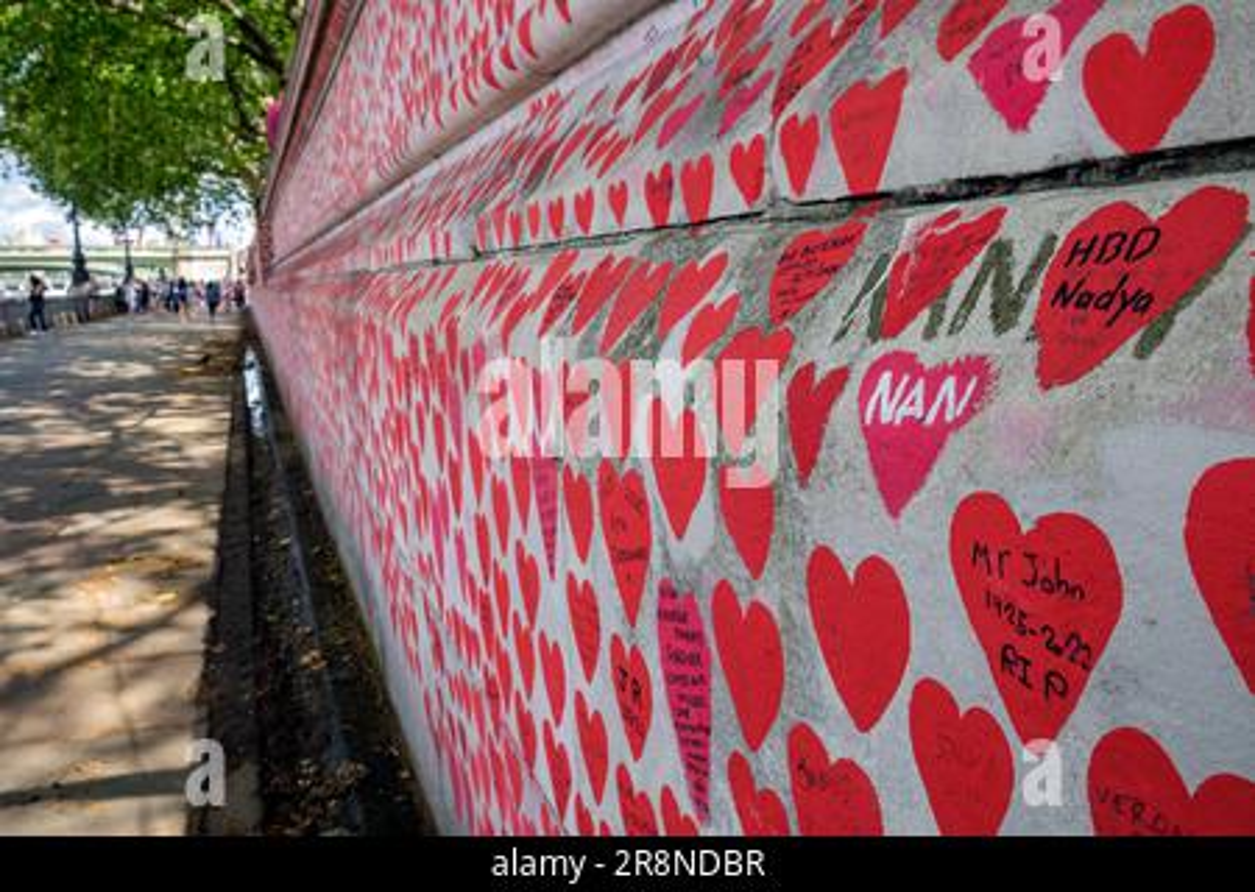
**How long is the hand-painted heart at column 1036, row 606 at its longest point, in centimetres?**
16

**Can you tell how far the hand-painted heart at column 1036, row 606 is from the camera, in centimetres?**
112

